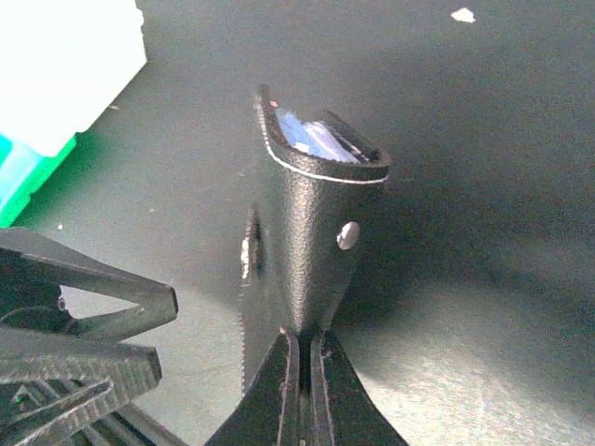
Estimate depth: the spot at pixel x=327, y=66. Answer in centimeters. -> About 17.2cm.
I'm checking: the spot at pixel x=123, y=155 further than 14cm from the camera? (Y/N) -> Y
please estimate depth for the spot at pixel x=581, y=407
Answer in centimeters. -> The camera is 11.0cm from the spot at pixel x=581, y=407.
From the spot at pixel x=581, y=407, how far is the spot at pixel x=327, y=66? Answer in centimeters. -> approx 16.0cm
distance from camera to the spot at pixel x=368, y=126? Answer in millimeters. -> It's about 157mm away.
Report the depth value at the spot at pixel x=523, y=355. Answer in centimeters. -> It's roughly 11.9cm from the lens.
